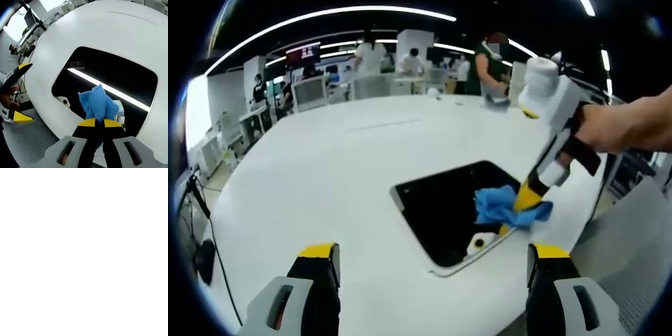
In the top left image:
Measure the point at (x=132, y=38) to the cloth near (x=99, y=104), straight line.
8.5 inches.
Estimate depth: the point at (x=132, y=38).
6.1 inches.
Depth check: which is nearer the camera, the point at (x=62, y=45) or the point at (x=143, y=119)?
The point at (x=143, y=119).
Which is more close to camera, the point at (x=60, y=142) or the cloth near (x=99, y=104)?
The point at (x=60, y=142).
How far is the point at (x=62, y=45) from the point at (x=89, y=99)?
9.3 inches.
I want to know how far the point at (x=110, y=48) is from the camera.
6.7 inches.
